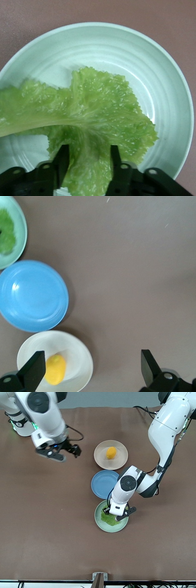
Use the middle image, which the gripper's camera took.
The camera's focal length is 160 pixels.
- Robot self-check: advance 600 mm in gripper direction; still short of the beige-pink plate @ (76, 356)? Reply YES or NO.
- NO.
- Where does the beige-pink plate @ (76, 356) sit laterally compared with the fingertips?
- Left: 7.2 cm.
